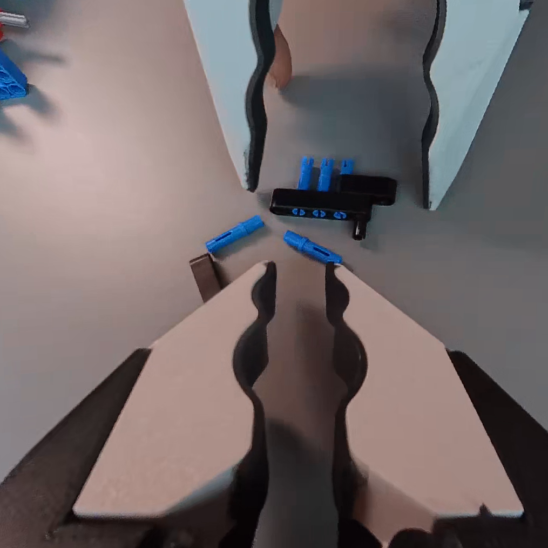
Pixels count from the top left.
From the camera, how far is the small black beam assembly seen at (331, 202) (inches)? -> Approximately 6.5 inches.
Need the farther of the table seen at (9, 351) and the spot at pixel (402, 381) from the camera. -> The table seen at (9, 351).
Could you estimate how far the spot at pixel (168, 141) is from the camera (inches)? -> Approximately 7.8 inches.
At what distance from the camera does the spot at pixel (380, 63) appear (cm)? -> Approximately 19.2 centimetres.
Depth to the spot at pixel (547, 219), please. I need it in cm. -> Approximately 15.4 centimetres.
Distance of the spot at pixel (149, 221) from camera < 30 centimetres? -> Yes.
